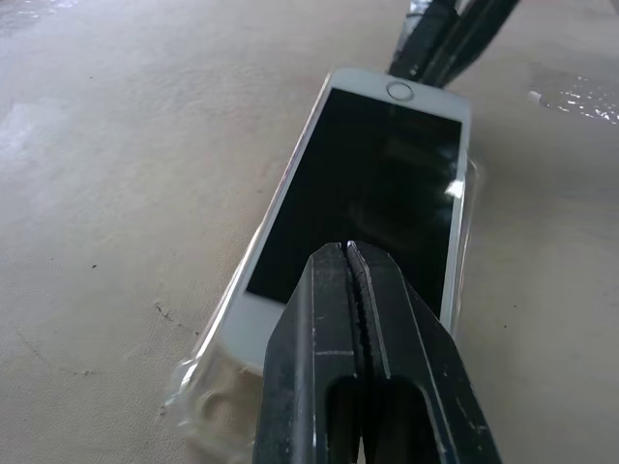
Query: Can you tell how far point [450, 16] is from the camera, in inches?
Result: 5.4 in.
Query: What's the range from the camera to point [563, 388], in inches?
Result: That's 4.4 in.
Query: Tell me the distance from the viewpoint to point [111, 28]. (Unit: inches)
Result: I'd say 8.3 in.
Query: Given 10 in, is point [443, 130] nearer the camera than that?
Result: Yes
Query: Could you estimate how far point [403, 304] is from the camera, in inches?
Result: 2.6 in.
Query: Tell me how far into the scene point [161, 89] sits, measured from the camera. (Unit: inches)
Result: It's 7.2 in away.
